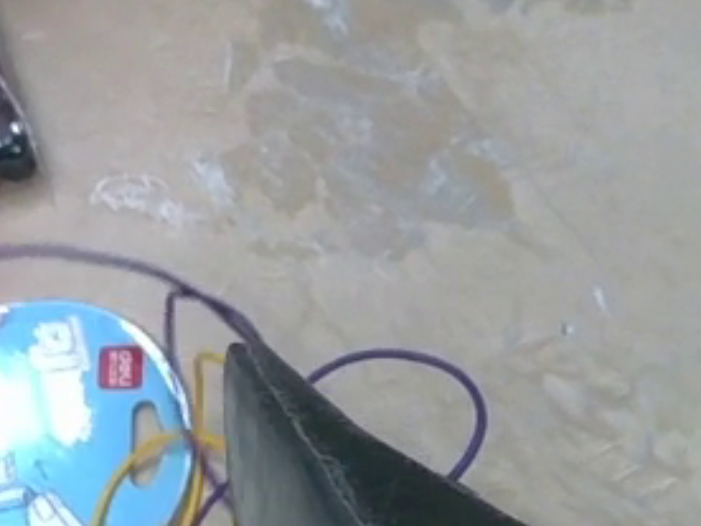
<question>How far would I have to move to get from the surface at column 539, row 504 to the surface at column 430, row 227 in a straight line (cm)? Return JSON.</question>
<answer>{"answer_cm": 7.8}</answer>
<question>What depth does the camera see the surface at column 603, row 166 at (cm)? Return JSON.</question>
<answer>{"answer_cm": 32.6}</answer>
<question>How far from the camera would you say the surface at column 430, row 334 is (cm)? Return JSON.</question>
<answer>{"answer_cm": 30.0}</answer>
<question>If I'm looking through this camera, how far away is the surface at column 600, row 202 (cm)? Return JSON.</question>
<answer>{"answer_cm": 32.1}</answer>
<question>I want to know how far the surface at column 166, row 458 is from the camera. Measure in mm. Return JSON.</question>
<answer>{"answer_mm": 278}</answer>
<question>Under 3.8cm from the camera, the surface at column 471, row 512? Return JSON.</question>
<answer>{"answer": false}</answer>
